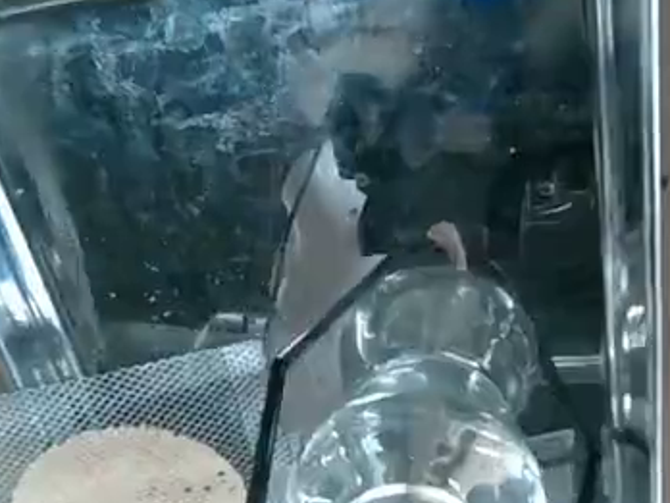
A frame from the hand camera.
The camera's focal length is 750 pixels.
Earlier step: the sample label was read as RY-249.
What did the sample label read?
The sample label read RY-249.
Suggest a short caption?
Clear rounded object beside a mesh surface
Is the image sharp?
No, it's rather soft and blurry
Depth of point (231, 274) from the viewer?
0.244 metres
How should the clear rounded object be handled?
Gently, as it may be fragile
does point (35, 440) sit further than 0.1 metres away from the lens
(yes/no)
Yes
